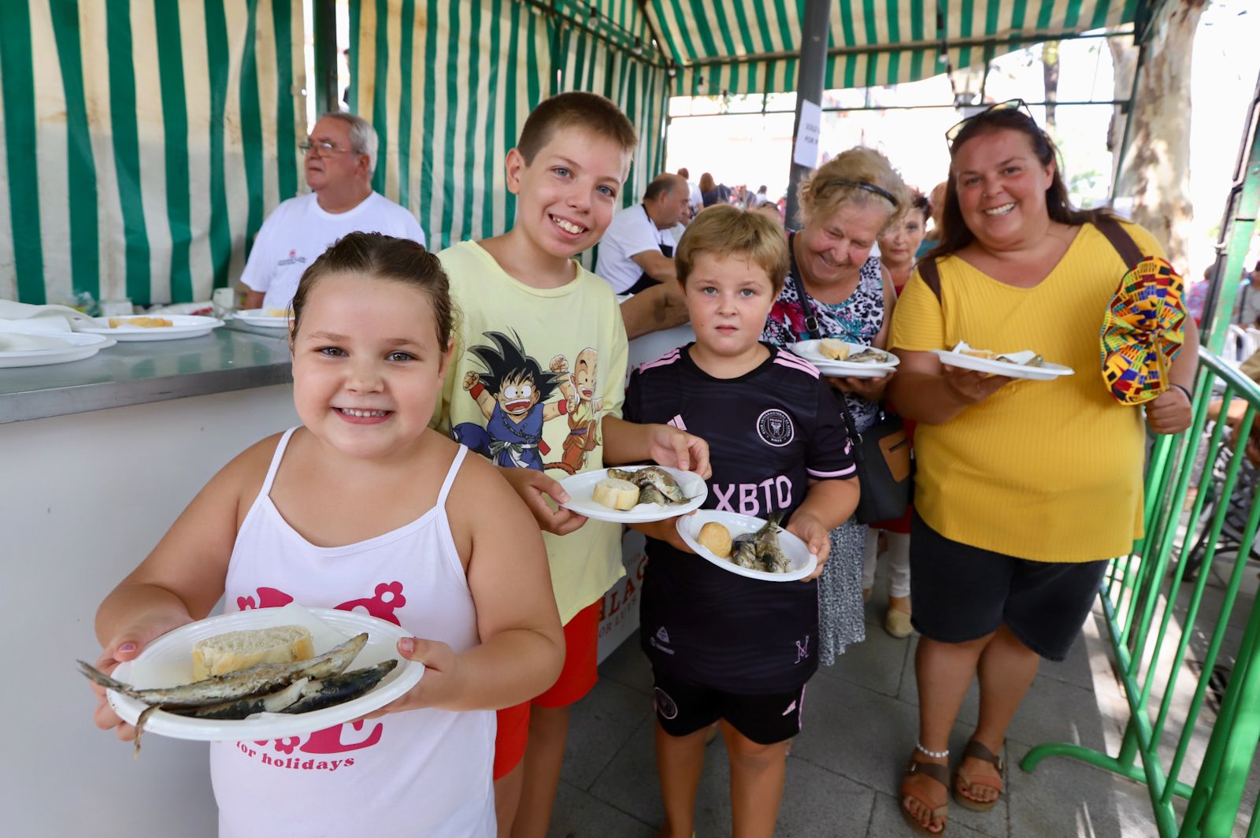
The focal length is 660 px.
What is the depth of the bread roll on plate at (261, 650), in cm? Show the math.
Edge pixels: (192, 660), (312, 638)
Actual span: about 17.9 cm
Span in pixels = sqrt((312 - 192)^2 + (660 - 638)^2) = 122 px
Distance from the camera = focal length * actual span / span in pixels = 660 * 17.9 / 122 = 96.8 cm
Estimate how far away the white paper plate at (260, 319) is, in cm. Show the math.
Edge pixels: (231, 318), (289, 318)
Actual span: about 21.5 cm
Span in pixels = 289 - 231 = 58 px
Distance from the camera = focal length * actual span / span in pixels = 660 * 21.5 / 58 = 244.7 cm
